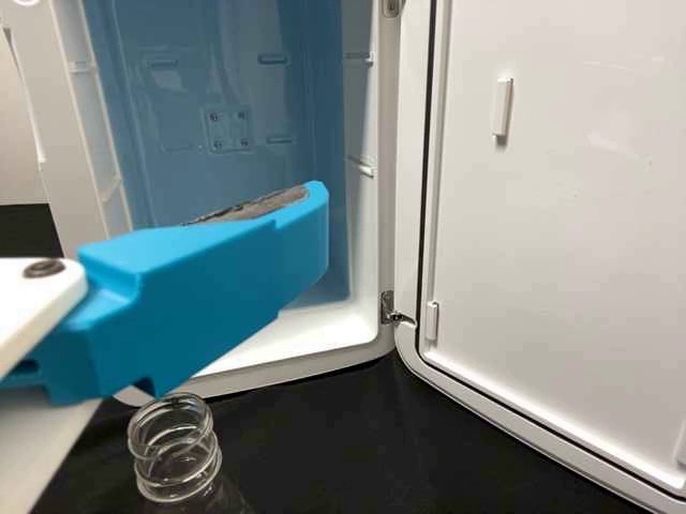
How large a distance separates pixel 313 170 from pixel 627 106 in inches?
14.54

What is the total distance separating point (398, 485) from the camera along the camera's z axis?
1.080ft

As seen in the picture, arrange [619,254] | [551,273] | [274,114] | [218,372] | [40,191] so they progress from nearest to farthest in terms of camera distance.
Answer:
[619,254] → [551,273] → [218,372] → [274,114] → [40,191]

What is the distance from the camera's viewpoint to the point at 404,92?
34.8 cm

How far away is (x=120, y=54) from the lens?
1.544 ft

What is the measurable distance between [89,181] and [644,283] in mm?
355

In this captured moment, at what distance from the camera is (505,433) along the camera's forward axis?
0.37 m

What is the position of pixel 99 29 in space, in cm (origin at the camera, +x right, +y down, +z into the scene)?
(-22.5, -21.5, 44.3)

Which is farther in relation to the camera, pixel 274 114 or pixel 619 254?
pixel 274 114

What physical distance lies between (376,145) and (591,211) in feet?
0.54

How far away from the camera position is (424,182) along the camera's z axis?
0.36 m

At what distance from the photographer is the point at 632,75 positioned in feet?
0.79

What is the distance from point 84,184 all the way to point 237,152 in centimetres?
23.5

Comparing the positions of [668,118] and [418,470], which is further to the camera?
[418,470]

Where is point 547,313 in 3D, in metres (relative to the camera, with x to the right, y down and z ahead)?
(0.139, 0.037, 0.313)

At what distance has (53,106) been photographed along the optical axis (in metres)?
0.31

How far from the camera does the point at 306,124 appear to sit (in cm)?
54.7

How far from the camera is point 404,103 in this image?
1.150 feet

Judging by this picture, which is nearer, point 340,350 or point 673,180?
point 673,180

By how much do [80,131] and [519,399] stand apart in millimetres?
361

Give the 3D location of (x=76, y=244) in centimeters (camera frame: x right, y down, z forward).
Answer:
(-18.7, -1.0, 33.6)

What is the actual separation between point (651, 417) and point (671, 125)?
16.8 cm

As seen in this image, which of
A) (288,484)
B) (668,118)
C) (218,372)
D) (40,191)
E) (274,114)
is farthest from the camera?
(40,191)
